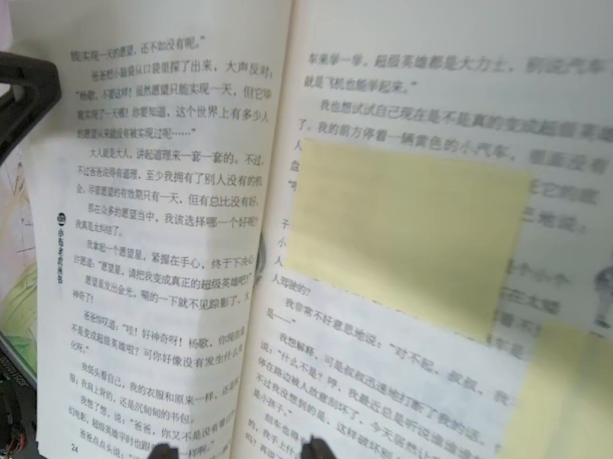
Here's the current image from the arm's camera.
In this picture, how far from the camera is the point at (515, 330)?

134 mm

In this picture, how far from the camera is the point at (56, 249)?

182 mm

In this picture, how far from the camera is the point at (180, 180)?

155 mm

In this picture, how far from the camera is the sticky note at (404, 232)?

145 mm

In this picture, how far from the camera is the point at (513, 314)?

133 mm

